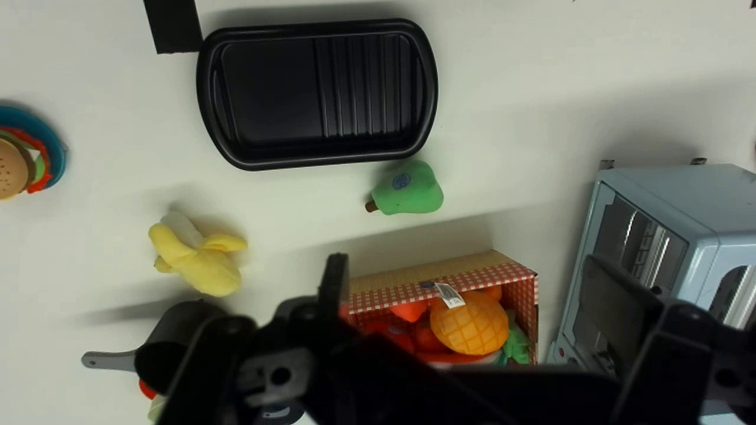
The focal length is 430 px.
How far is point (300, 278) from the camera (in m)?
0.61
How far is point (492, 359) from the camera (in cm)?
57.2
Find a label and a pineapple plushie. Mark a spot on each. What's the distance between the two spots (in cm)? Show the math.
Label: pixel (450, 296), depth: about 50.6 cm
Pineapple plushie: pixel (468, 326), depth: about 50.8 cm
Offset in the image plane: about 4.3 cm
Depth offset = 50.8 - 50.6 = 0.2 cm
Straight-line distance = sqrt(offset in the image plane^2 + depth offset^2) = sqrt(4.3^2 + 0.2^2) = 4.3 cm
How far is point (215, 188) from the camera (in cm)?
53.2
